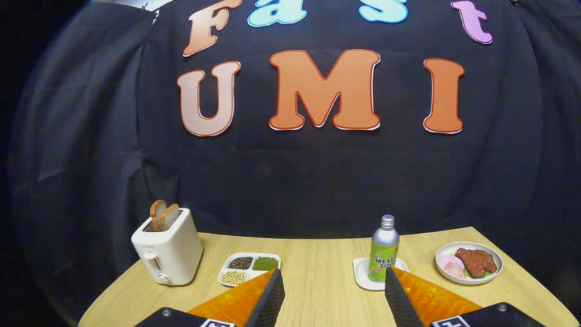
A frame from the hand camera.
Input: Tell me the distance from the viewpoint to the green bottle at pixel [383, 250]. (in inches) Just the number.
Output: 16.1
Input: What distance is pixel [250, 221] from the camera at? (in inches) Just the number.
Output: 34.5
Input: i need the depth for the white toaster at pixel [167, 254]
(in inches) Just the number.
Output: 17.3
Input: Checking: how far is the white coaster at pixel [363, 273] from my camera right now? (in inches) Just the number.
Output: 19.0
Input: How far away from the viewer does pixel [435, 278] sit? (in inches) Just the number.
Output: 15.5
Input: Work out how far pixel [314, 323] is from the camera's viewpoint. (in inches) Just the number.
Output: 13.3
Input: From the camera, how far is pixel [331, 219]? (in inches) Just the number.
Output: 31.1
